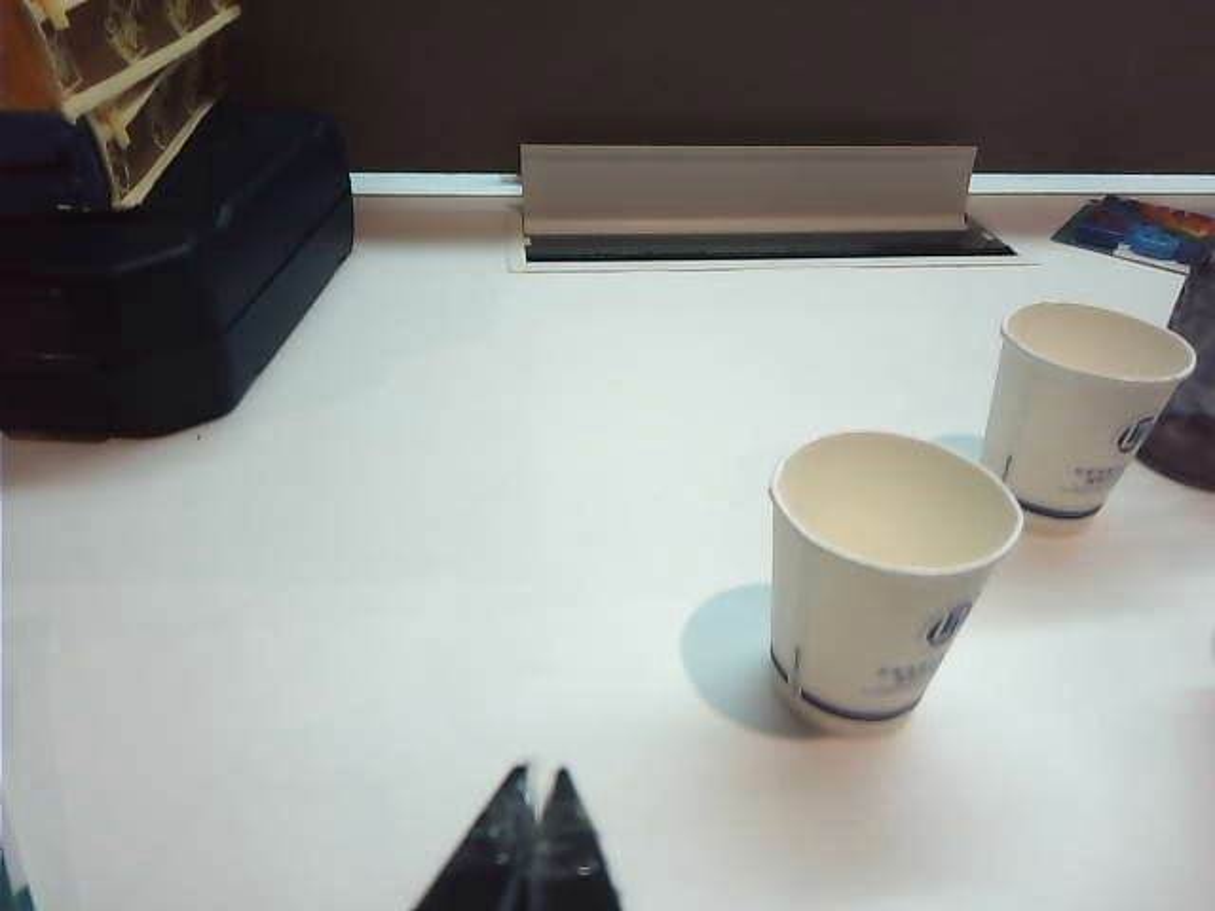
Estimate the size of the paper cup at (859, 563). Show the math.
Physical size: about 9.9 cm
Edges: (782, 691), (932, 445)
Apparent size = sqrt((932 - 782)^2 + (691 - 445)^2) = 288 px
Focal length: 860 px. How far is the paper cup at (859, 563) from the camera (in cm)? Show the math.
Depth = focal length * physical size / apparent size = 860 * 9.9 / 288 = 29.6 cm
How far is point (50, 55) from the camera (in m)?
0.352
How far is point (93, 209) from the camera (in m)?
0.411
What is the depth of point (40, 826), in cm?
25.9
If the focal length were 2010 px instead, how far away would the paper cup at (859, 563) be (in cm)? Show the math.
Depth = focal length * physical size / apparent size = 2010 * 9.9 / 288 = 69.1 cm
